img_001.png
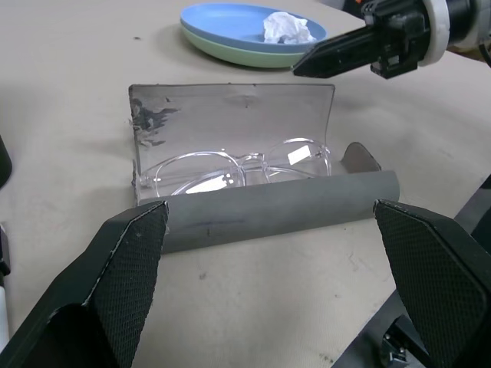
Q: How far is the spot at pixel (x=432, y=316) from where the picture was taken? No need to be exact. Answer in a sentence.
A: Relative to the camera, the spot at pixel (x=432, y=316) sits at a depth of 3in.
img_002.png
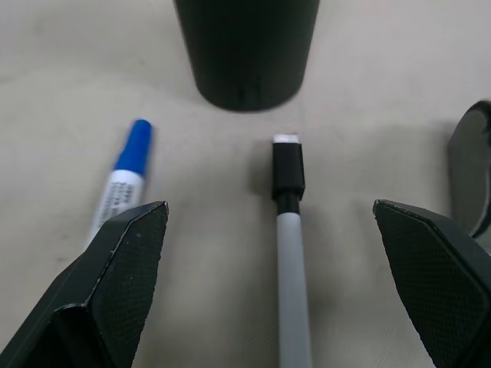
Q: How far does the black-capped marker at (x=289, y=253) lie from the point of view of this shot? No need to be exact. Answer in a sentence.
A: The distance between the lens and the black-capped marker at (x=289, y=253) is 4in.
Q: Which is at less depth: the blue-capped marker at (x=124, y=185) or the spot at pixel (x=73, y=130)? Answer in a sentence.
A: Of the spot at pixel (x=73, y=130) and the blue-capped marker at (x=124, y=185), the one nearer the lens is the blue-capped marker at (x=124, y=185).
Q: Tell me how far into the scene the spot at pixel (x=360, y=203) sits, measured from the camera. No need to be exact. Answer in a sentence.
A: The spot at pixel (x=360, y=203) is at a depth of 5in.
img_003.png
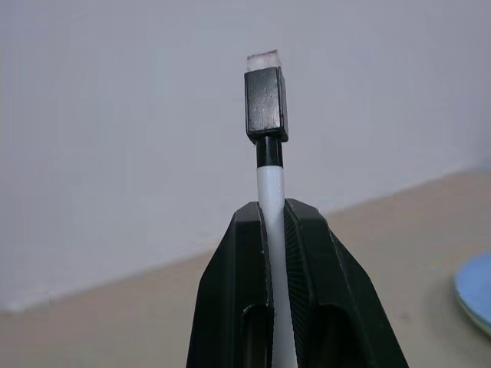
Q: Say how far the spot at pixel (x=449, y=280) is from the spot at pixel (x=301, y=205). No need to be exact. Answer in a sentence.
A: Going straight from the spot at pixel (x=449, y=280) to the spot at pixel (x=301, y=205) covers 15in.
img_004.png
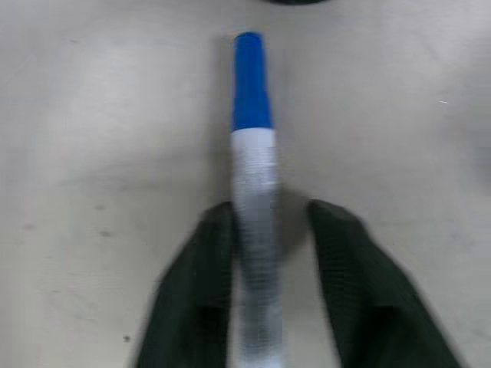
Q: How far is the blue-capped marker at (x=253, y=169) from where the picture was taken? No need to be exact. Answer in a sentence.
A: In camera coordinates, the blue-capped marker at (x=253, y=169) has a depth of 3in.
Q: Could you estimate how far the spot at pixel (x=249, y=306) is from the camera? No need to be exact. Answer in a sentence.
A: Along the camera's viewing axis, the spot at pixel (x=249, y=306) is 3in out.
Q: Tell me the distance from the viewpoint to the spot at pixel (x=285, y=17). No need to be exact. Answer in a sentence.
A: The spot at pixel (x=285, y=17) sits 4in from the camera.
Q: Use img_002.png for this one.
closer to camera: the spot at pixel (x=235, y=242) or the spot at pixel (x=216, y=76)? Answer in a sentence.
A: Depth-wise, of the spot at pixel (x=235, y=242) and the spot at pixel (x=216, y=76), the nearer is the spot at pixel (x=235, y=242).
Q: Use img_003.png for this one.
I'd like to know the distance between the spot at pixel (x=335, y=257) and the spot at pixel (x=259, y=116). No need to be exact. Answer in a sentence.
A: The segment joining the spot at pixel (x=335, y=257) and the spot at pixel (x=259, y=116) has a length of 2in.
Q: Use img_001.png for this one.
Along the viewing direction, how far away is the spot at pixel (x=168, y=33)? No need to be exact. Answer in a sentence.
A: The depth of the spot at pixel (x=168, y=33) is 16in.
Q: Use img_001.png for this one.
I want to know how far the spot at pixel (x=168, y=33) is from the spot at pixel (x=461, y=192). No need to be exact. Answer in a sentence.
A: From the spot at pixel (x=168, y=33) to the spot at pixel (x=461, y=192) it is 15in.
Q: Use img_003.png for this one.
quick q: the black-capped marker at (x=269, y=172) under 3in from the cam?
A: no
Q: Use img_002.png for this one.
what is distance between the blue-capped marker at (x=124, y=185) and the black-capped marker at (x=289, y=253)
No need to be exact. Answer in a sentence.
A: The black-capped marker at (x=289, y=253) lies at a distance from the blue-capped marker at (x=124, y=185) of about 3in.
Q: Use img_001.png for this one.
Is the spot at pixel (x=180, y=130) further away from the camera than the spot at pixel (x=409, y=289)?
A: yes
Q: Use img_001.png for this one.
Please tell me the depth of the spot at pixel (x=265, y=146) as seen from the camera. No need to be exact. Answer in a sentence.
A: The distance between the lens and the spot at pixel (x=265, y=146) is 9in.
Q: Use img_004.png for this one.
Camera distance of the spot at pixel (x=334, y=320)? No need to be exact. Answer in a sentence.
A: The spot at pixel (x=334, y=320) lies at roughly 3in from the camera.
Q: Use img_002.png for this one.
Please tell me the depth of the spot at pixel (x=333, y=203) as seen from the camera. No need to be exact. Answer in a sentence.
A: From the lens, the spot at pixel (x=333, y=203) is about 5in away.
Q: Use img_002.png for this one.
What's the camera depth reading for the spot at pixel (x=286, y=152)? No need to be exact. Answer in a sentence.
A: From where the picture was taken, the spot at pixel (x=286, y=152) is about 5in away.
